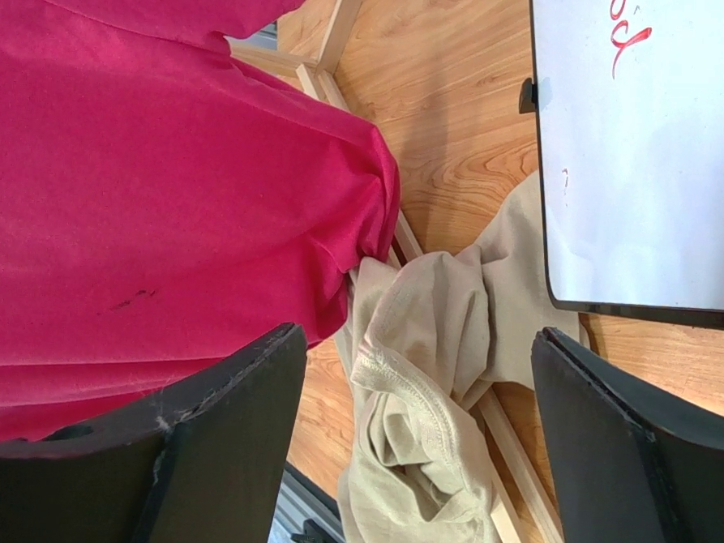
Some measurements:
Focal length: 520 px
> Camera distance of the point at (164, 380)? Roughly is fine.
The point at (164, 380) sits 439 millimeters from the camera.
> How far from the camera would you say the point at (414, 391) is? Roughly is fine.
The z-distance from the camera to the point at (414, 391) is 307 millimeters.
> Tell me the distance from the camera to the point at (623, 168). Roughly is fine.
Seen from the camera, the point at (623, 168) lies at a depth of 197 millimeters.
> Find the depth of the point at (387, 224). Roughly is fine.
The point at (387, 224) sits 439 millimeters from the camera.
